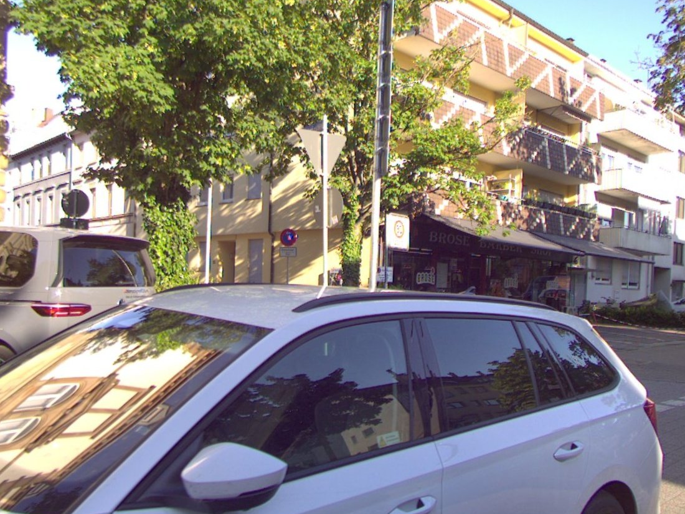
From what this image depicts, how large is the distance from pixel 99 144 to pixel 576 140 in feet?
79.5

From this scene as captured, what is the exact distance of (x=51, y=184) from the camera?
1638 inches

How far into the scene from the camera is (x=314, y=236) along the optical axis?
2239cm

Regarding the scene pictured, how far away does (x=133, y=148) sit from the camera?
10482 mm

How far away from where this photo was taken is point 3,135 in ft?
36.1

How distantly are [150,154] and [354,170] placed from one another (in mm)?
8822

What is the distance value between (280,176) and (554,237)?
10119 millimetres

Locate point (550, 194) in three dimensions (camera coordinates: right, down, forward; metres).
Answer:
(9.09, -2.66, 28.43)

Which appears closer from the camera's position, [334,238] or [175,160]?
[175,160]

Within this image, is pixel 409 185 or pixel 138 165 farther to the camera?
pixel 409 185

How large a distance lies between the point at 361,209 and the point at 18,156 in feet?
124

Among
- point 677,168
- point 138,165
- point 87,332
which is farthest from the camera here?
point 677,168

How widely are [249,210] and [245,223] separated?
57 centimetres

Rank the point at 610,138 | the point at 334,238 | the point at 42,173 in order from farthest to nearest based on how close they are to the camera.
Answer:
1. the point at 42,173
2. the point at 610,138
3. the point at 334,238

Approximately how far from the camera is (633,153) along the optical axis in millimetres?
34677

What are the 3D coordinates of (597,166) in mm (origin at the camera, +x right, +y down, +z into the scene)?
(10968, -3744, 28128)

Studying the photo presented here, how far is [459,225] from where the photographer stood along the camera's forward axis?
18.3 m

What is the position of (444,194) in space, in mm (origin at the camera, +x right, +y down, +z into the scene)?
(2901, -1734, 18394)

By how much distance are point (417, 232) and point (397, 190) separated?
4.85 m

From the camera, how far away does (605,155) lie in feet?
93.5

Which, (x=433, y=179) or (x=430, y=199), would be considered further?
(x=430, y=199)

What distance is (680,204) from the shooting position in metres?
39.7

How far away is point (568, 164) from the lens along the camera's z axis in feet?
85.6
